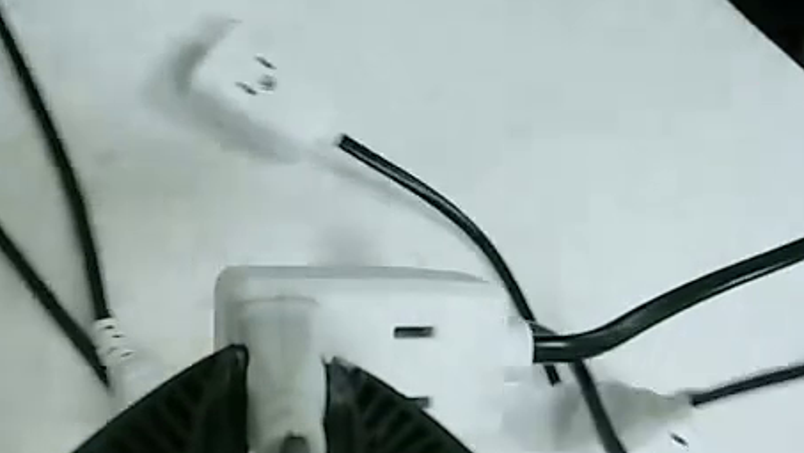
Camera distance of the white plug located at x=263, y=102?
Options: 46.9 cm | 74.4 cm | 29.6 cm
29.6 cm
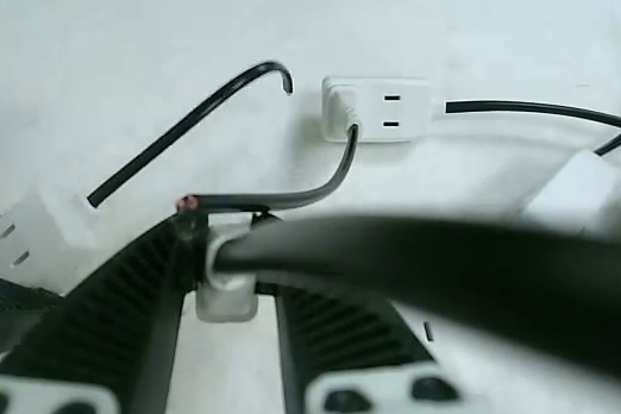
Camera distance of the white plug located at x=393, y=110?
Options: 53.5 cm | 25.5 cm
25.5 cm
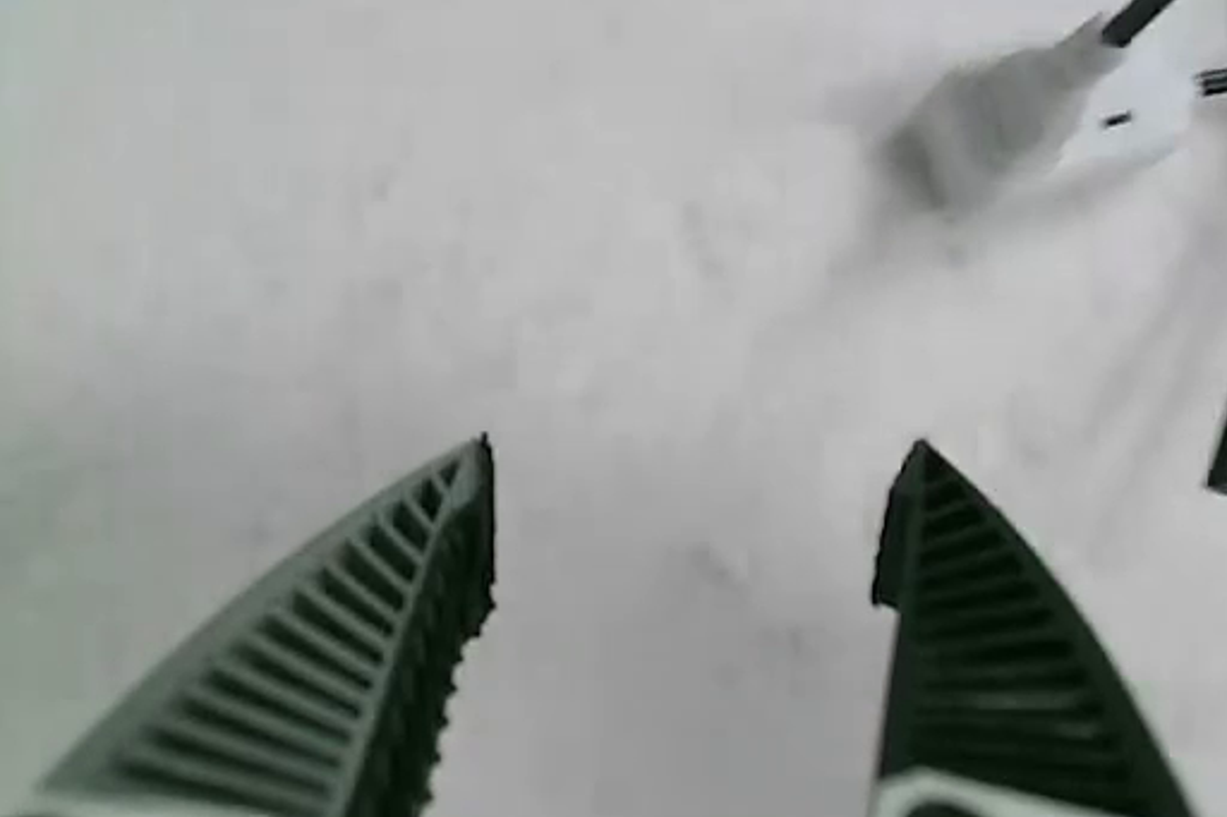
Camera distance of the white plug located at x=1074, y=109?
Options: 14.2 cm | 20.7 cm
20.7 cm
